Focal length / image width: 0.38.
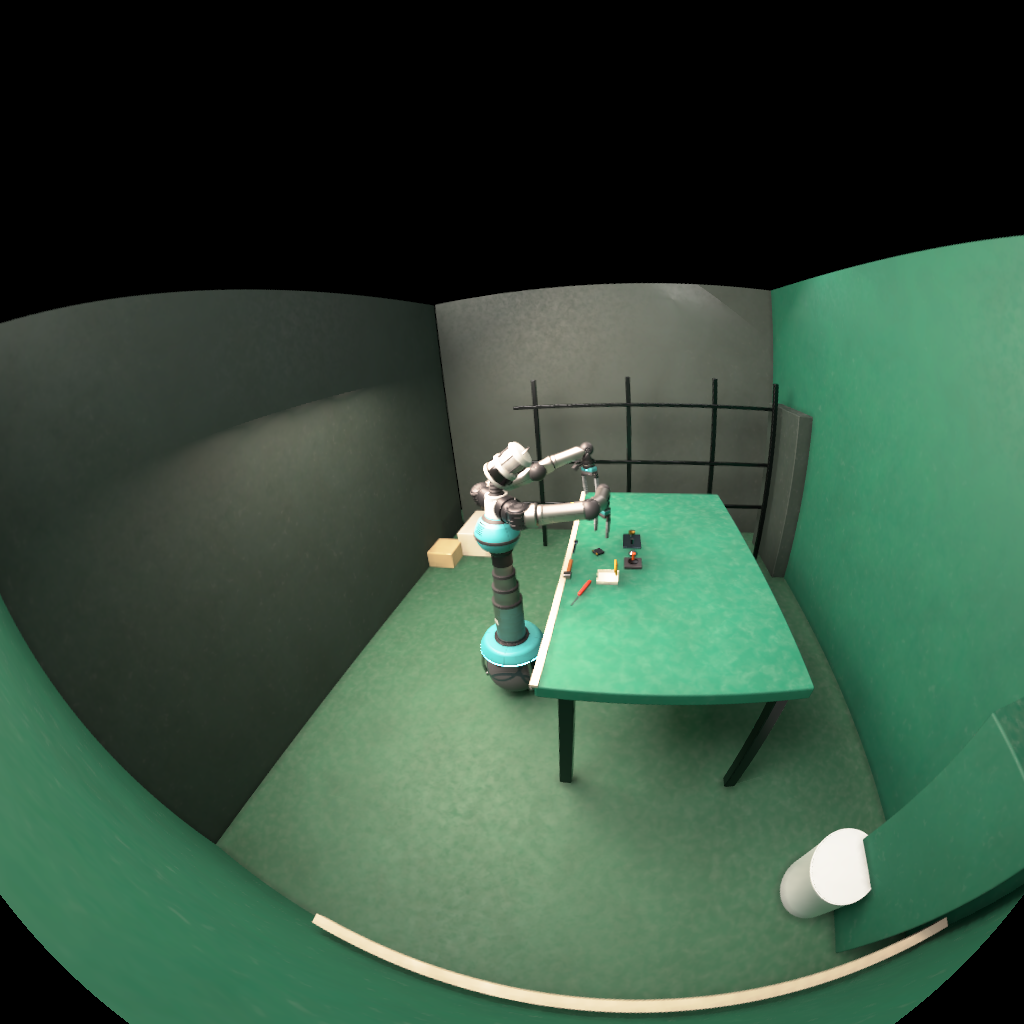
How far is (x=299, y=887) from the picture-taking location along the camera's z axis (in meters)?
0.943

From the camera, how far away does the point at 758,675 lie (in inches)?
41.56

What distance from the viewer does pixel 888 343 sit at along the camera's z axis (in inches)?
46.21

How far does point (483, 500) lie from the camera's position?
1.773 m

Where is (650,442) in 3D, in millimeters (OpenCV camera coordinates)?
(1320, -662, 3473)

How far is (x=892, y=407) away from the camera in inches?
49.05

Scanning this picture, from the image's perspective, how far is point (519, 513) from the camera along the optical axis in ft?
5.101

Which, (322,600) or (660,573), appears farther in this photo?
(322,600)

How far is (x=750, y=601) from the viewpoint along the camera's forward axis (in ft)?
4.655

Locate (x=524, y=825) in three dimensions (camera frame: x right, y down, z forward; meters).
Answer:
(0.057, 1.419, 1.340)

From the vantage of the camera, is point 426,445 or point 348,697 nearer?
point 348,697

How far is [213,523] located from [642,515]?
2.385 m

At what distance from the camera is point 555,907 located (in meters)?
0.947

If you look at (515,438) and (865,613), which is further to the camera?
(515,438)

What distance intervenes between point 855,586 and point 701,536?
110.4 cm

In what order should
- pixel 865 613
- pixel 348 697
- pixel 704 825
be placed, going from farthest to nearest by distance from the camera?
pixel 348 697, pixel 865 613, pixel 704 825

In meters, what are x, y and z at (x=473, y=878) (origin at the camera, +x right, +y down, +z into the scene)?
(-0.162, 1.546, 1.097)

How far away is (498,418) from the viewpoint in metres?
3.765

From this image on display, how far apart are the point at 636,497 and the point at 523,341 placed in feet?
6.109

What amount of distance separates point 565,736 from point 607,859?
2.119 ft

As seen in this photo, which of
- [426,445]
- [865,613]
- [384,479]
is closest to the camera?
[865,613]

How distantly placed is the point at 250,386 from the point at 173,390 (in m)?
0.466

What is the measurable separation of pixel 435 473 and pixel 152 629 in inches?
113.76
